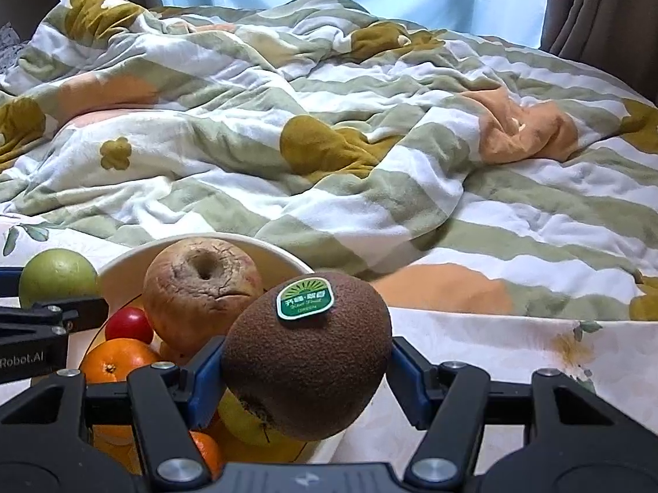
Question: Suppose the large orange at [107, 363] and the kiwi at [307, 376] swapped spots. In the image, which side of the large orange at [107, 363] would the kiwi then be on: left or right?
Answer: left

Question: In a nearest-first ordering of the kiwi and the wrinkled brownish apple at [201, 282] by distance from the camera, would placing the wrinkled brownish apple first be correct or wrong?
Answer: wrong

Question: Claim one: the large orange at [107, 363] sits left of the kiwi. Claim two: the large orange at [107, 363] sits right of the kiwi. Which claim is true, the first claim or the second claim?
Answer: the first claim

Question: If the image is revealed gradually from the bottom up, which of the kiwi or the wrinkled brownish apple appears first?
Answer: the kiwi

